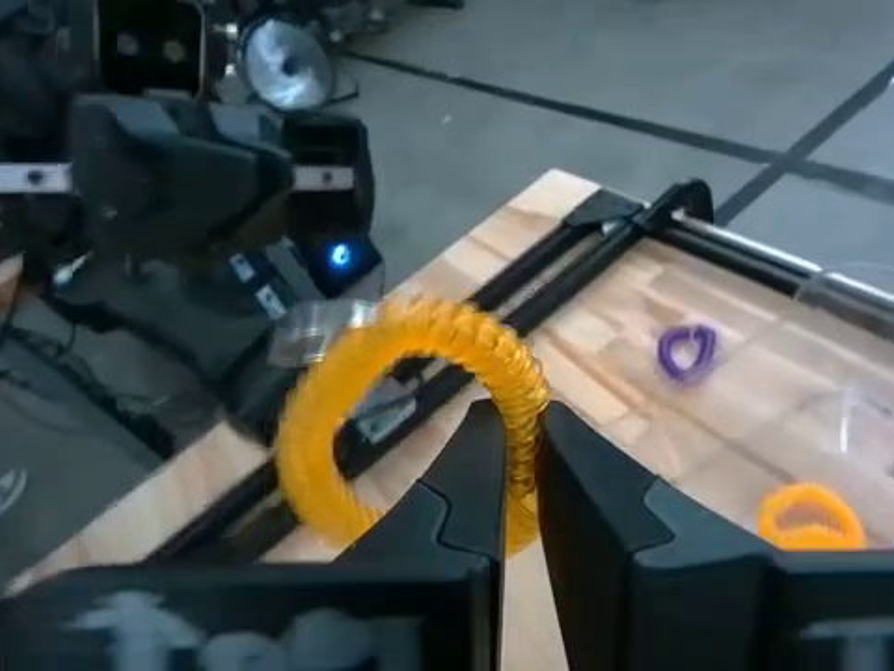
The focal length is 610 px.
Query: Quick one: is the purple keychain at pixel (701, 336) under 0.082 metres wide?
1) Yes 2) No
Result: 1)
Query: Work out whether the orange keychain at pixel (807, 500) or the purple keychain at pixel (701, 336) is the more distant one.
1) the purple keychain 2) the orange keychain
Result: 1)
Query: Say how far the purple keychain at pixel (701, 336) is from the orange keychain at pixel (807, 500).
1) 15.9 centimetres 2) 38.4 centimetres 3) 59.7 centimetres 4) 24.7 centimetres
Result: 1)
